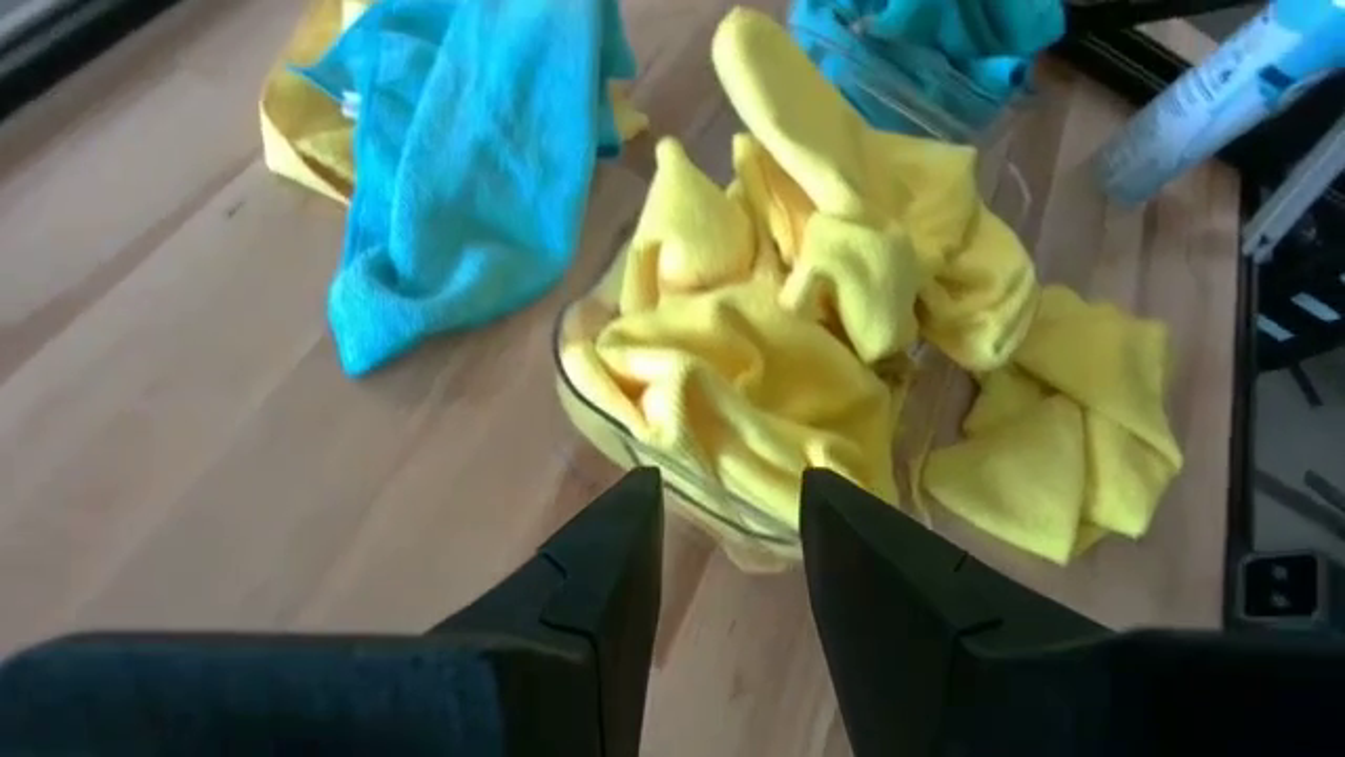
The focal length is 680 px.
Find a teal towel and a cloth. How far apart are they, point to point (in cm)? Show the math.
Teal towel: at (473, 76), depth ≈ 35.9 cm
Cloth: at (1062, 465), depth ≈ 39.8 cm
Difference in the image plane ≈ 39.5 cm
Depth difference = 39.8 - 35.9 = 3.9 cm
Straight-line distance = √(difference in the image plane² + depth difference²) = √(39.5² + 3.9²) = 39.7 cm
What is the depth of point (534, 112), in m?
0.360
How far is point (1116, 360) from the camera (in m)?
0.426
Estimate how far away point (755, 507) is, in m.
0.255
